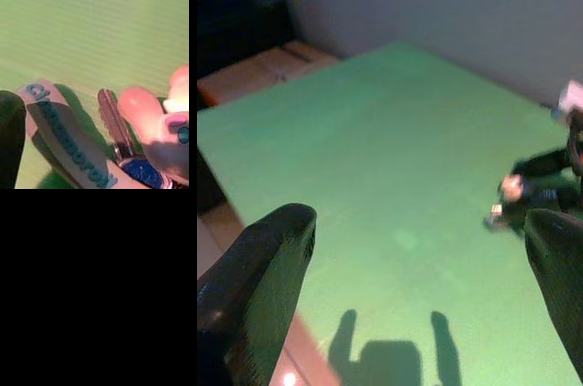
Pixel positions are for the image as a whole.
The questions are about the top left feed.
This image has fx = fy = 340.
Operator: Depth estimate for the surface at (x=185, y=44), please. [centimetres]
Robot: 13 centimetres
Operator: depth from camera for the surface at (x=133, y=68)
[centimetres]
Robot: 13 centimetres
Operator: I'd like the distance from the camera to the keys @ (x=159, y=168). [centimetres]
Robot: 10 centimetres
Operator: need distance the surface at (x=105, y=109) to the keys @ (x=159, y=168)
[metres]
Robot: 0.03 metres
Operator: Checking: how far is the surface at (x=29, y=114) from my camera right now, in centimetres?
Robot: 11 centimetres
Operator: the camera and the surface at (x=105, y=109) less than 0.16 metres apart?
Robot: yes
